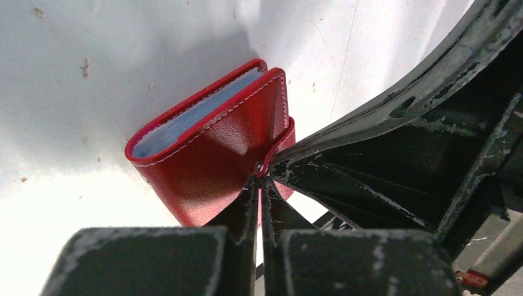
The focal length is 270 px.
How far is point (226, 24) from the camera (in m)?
0.108
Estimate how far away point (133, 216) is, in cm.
12.6
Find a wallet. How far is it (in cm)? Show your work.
Pixel: (208, 145)
Edge pixels: (154, 191), (285, 85)
Apparent size = √((285 - 154)² + (191 - 85)²) = 169 px
Physical size ≈ 7.6 cm
Depth = focal length · physical size / apparent size = 270 · 7.6 / 169 = 12.1 cm
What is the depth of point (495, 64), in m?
0.063
